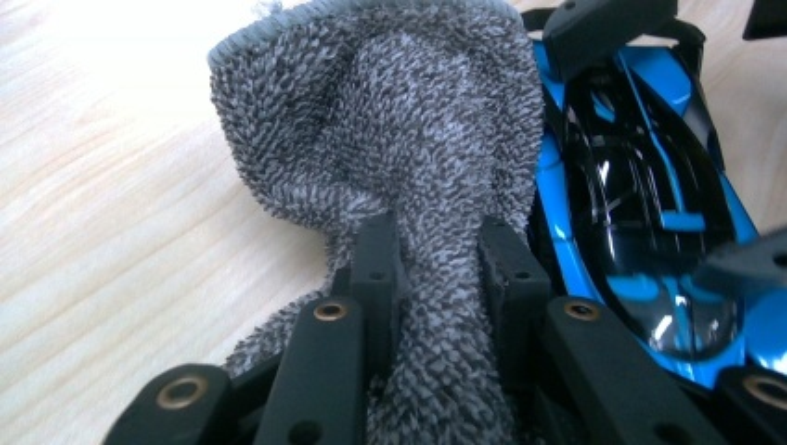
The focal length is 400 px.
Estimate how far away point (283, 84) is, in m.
0.090
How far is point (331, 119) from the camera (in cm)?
9.6
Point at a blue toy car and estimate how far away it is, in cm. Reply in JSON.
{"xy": [637, 208], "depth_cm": 10.6}
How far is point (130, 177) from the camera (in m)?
0.135
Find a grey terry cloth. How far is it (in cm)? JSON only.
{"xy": [377, 91], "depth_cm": 9.2}
